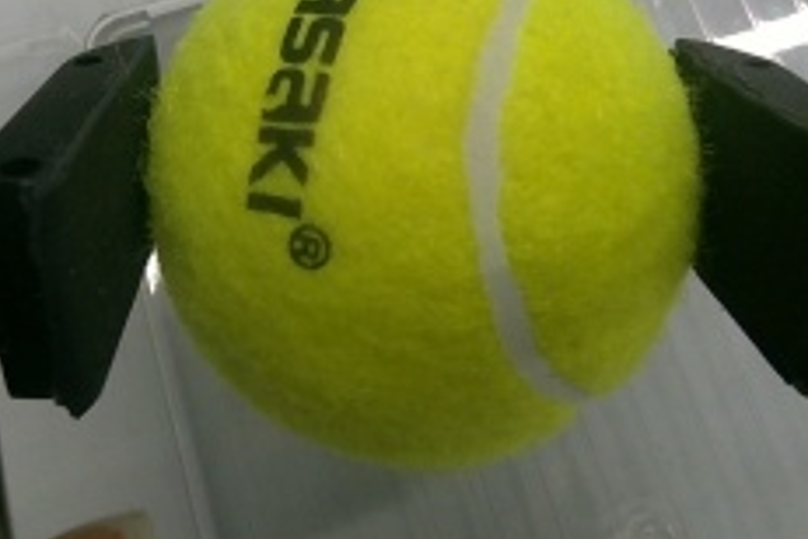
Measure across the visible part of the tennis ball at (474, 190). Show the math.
Actual size ~ 6.6 cm
Opposite edges: (152, 190), (697, 190)
Apparent size = 697 - 152 = 545 px
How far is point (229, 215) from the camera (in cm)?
8.3
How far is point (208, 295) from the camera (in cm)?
8.6
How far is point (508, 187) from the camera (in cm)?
7.6
